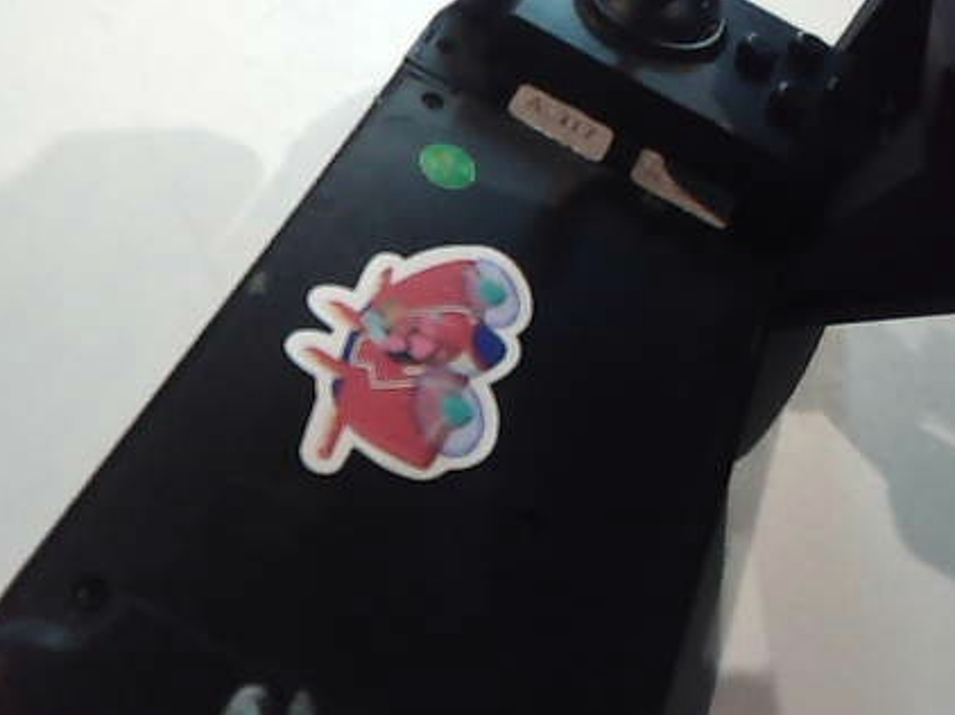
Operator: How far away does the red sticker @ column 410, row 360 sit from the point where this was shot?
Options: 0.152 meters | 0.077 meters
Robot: 0.152 meters
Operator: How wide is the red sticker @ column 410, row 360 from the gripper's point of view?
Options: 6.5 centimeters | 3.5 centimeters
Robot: 3.5 centimeters
